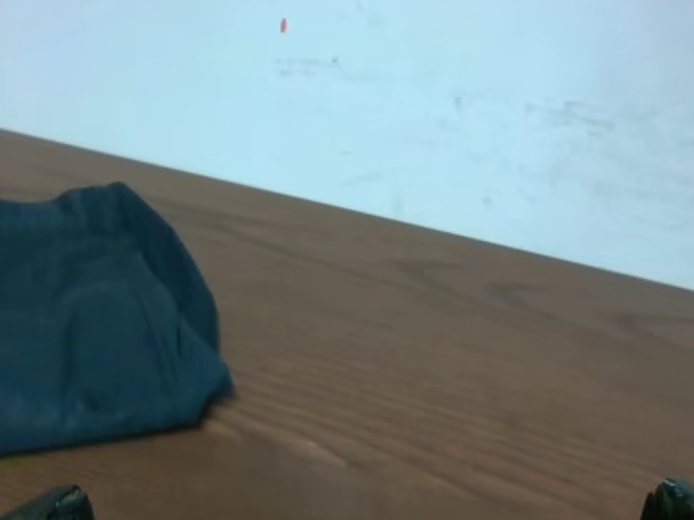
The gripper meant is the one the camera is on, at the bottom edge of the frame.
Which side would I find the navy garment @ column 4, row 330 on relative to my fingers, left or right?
left
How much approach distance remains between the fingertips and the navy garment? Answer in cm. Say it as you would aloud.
twenty-one centimetres
